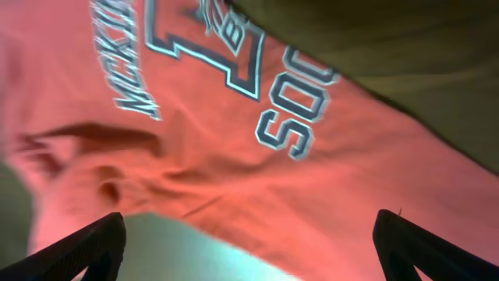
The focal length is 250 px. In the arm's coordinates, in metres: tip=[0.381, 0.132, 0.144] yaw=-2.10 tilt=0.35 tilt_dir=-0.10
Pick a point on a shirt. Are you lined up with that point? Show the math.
Shirt: pixel (234, 133)
Going straight down, the gripper lands at: (270, 160)
Offset right in the picture ≈ -0.033 m
Offset up in the picture ≈ 0.025 m
Picture right, in the arm's axes = (cos(yaw), sin(yaw)) = (cos(-2.10), sin(-2.10)) = (-0.505, -0.863)
Picture up, in the arm's axes = (-sin(yaw), cos(yaw)) = (0.863, -0.505)
Move = offset right × picture right + offset up × picture up = -0.033 × (-0.505, -0.863) + 0.025 × (0.863, -0.505) = (0.038, 0.016) m
Target = tip + move = (0.381, 0.132) + (0.038, 0.016) = (0.419, 0.148) m
Distance to move = √(0.038² + 0.016²) = 0.041 m
Lined up (within 0.02 m)? 0.041 ≥ 0.02, so no
